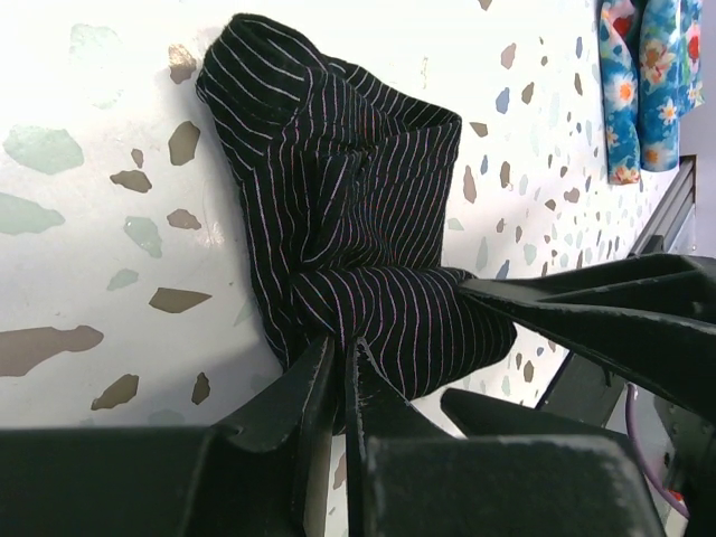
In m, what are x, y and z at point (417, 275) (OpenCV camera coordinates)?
(0.020, 0.001, 0.167)

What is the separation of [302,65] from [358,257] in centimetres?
6.5

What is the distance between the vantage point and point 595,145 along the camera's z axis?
36.3 cm

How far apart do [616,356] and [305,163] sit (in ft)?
0.353

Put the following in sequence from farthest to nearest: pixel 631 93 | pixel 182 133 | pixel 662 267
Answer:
pixel 631 93 → pixel 662 267 → pixel 182 133

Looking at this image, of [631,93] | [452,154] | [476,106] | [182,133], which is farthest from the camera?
[631,93]

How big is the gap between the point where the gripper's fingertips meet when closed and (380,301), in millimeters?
20

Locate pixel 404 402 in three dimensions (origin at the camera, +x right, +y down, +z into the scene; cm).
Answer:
(0.8, 2.6, 8.8)

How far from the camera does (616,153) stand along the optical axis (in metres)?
0.375

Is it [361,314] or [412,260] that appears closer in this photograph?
[361,314]

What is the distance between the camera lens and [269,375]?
0.161 meters

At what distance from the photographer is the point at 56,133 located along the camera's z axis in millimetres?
109

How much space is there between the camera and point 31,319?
0.358 feet

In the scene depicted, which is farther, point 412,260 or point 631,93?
point 631,93

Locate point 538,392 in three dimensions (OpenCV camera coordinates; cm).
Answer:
(13.3, 9.2, 33.3)

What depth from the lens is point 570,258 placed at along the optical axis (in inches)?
13.69

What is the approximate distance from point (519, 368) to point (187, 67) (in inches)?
10.70

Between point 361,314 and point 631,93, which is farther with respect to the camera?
point 631,93

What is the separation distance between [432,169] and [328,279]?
0.222ft

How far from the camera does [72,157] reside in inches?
4.39

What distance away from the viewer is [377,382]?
0.099 metres

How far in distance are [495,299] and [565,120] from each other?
222mm

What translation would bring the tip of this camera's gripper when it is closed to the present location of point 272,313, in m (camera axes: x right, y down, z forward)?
(-0.024, -0.010, 0.002)

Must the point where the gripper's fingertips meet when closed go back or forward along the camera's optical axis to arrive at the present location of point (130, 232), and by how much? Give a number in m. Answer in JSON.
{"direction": "back", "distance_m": 0.025}

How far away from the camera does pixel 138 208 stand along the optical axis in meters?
0.124

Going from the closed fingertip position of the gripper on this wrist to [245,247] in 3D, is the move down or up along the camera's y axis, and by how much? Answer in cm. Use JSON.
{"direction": "up", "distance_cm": 3.3}

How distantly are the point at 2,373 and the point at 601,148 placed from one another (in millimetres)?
416
